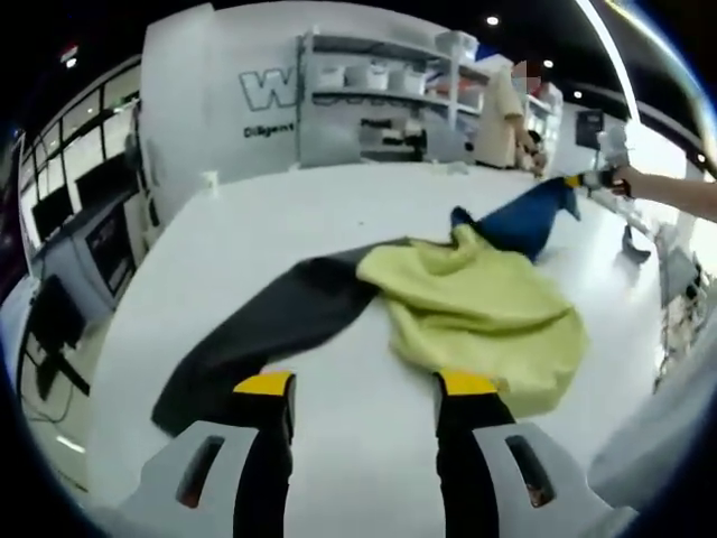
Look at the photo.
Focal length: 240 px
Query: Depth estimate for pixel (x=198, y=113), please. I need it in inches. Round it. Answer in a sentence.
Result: From the lens, pixel (x=198, y=113) is about 61 inches away.
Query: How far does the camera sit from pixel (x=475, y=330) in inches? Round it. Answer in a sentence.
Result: The range from the camera to pixel (x=475, y=330) is 10 inches.
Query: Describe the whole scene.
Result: A white table holds dark grey, yellow-green and blue pieces of cloth, with two yellow-tipped gripper jaws in the foreground. On the right, an arm reaches in with a tool that is lifting the blue cloth. Behind the table are a white wall with dark lettering, shelves holding white bins, and a person in a light-coloured top.
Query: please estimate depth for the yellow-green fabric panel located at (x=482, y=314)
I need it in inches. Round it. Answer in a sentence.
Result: From the lens, the yellow-green fabric panel located at (x=482, y=314) is about 10 inches away.
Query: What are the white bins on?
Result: The white bins are on the shelves behind the table.
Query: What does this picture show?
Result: It shows a wide-angle view from a gripper facing several coloured cloths on a white table in a bright indoor workspace.
